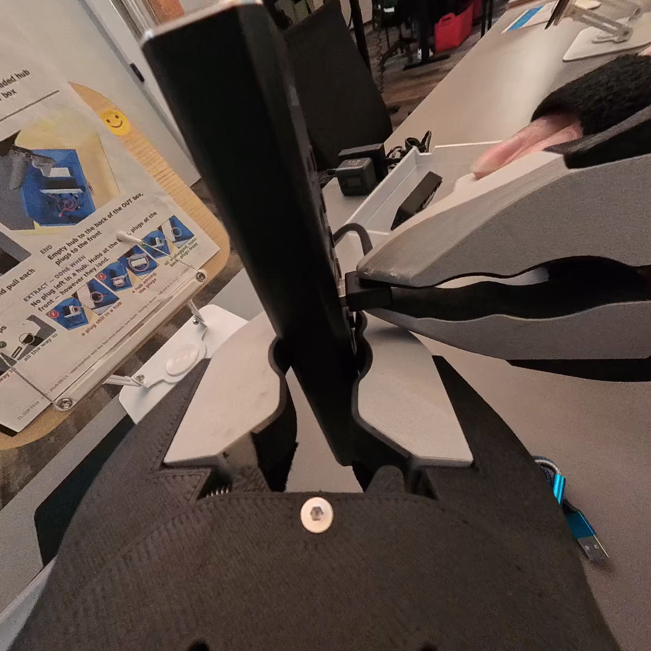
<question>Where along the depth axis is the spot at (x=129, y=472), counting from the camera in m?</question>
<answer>~0.06 meters</answer>
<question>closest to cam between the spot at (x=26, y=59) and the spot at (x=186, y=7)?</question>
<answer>the spot at (x=26, y=59)</answer>
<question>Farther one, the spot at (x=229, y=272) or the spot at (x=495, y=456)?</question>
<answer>the spot at (x=229, y=272)</answer>
